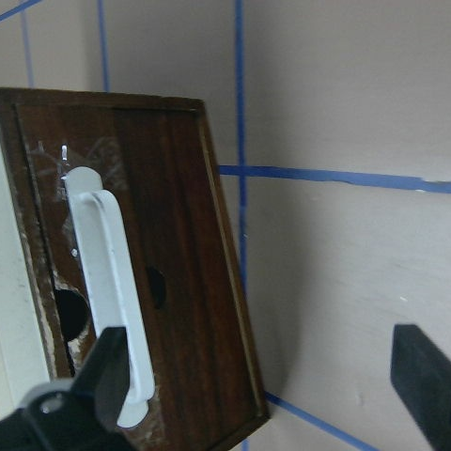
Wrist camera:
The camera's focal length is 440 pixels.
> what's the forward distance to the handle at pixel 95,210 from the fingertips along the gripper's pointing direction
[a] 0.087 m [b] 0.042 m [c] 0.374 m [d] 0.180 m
[d] 0.180 m
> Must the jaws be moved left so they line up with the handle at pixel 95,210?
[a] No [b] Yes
[b] Yes
